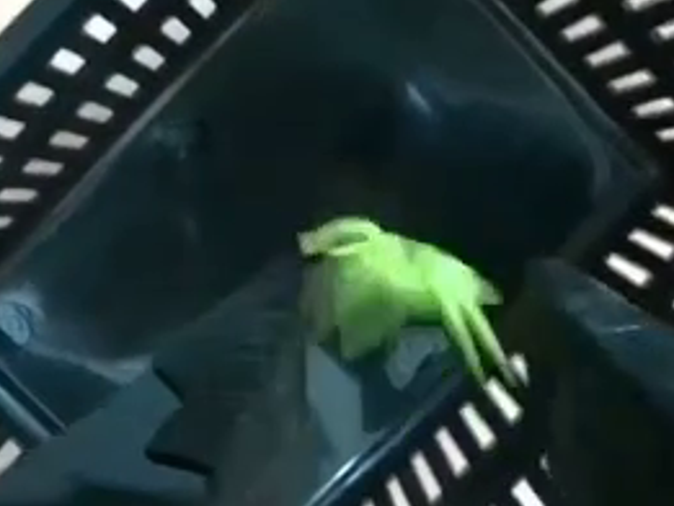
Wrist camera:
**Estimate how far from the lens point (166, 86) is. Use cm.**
Depth: 15.9 cm.

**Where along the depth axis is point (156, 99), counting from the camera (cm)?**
Looks like 16.0 cm.

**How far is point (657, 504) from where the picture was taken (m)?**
Close to 0.074 m.

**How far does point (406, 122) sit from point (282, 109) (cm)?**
~2.5 cm

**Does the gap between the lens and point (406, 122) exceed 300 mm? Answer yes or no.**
no

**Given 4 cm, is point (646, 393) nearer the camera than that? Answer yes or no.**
no

